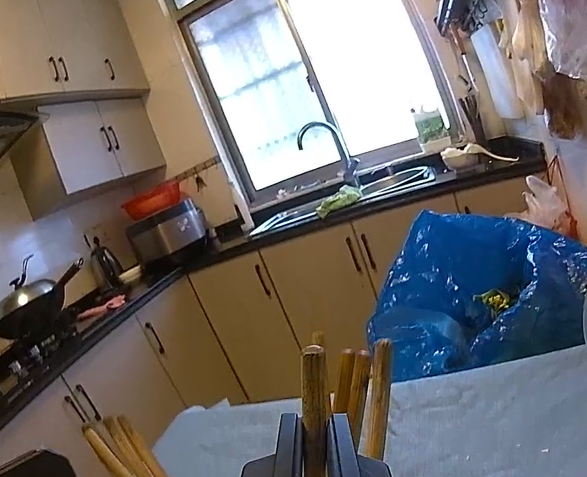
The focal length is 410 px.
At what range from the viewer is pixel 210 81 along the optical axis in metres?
2.102

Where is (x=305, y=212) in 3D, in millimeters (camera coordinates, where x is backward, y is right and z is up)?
(-1657, 49, 107)

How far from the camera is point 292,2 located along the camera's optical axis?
184.4 centimetres

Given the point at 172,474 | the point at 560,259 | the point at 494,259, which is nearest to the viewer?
the point at 172,474

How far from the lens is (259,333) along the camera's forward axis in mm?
1648

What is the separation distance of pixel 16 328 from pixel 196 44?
67.78 inches

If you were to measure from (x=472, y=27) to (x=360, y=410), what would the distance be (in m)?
1.642

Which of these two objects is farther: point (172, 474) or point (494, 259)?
point (494, 259)

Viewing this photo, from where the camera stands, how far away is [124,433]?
172 mm

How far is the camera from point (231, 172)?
2093 millimetres

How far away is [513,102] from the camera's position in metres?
1.239

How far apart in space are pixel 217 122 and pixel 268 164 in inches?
14.16

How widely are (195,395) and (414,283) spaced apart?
3.706ft

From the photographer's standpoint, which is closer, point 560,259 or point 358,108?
point 560,259

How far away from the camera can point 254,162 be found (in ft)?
7.137

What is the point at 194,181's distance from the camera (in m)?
2.141

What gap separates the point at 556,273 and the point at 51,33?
201.3cm

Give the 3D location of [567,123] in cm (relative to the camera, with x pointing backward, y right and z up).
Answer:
(-75.5, 61.4, 30.0)

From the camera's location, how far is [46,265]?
160.5cm

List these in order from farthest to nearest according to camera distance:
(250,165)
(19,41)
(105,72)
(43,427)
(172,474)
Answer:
(250,165)
(105,72)
(19,41)
(43,427)
(172,474)

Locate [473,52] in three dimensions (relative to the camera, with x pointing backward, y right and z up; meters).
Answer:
(-1.454, 0.723, 0.813)

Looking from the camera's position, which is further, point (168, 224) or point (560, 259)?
point (168, 224)

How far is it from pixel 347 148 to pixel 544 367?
1.689m
